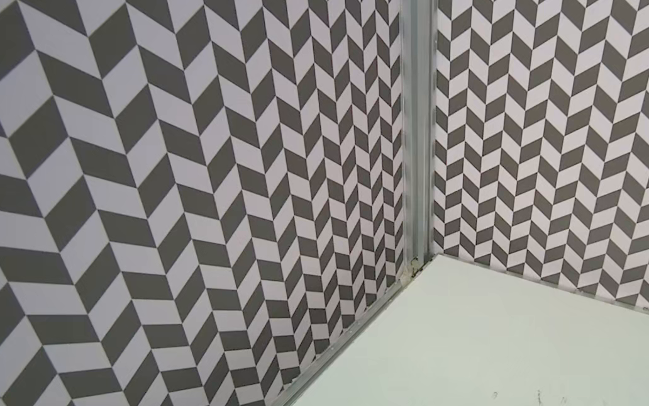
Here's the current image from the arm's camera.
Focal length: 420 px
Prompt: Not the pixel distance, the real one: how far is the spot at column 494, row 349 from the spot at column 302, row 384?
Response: 7.7 inches.

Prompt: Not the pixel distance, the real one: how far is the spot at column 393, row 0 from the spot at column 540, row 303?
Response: 14.0 inches.

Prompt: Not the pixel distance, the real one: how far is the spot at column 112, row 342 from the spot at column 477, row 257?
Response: 16.7 inches.

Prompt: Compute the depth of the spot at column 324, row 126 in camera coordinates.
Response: 16.7 inches.

